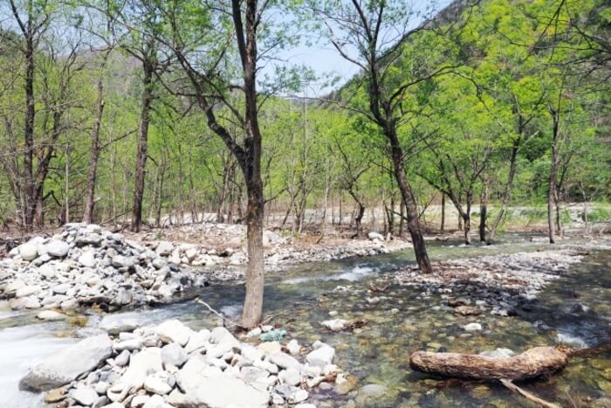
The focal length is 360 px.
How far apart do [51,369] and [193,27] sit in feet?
21.0

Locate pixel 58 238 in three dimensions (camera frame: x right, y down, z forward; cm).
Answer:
(-784, 111, 1133)

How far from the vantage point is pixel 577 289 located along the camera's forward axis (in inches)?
393

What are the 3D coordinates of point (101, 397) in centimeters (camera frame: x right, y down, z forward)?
(-243, 231, 425)

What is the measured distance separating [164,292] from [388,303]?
6398 mm

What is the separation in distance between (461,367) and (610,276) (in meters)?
10.6

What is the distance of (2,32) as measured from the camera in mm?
12648

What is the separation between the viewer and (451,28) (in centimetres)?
1059

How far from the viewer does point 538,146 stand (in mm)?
23875

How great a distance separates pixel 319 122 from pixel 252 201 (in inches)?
823

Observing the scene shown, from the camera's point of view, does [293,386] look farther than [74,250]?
No

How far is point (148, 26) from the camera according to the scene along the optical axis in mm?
6988

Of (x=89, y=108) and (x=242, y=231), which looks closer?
(x=89, y=108)

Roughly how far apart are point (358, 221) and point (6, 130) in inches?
845

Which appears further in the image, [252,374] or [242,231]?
[242,231]

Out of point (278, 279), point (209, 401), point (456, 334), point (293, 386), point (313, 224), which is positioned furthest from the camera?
point (313, 224)

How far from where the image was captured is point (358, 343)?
636 cm

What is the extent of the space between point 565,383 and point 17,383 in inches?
286

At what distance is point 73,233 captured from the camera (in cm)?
1155

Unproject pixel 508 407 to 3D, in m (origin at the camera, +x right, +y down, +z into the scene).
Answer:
(2.37, 2.38, 4.17)

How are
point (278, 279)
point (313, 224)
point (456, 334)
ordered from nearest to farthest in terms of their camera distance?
point (456, 334), point (278, 279), point (313, 224)

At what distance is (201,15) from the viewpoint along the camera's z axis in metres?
6.92

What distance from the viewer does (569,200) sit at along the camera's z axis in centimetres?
3925
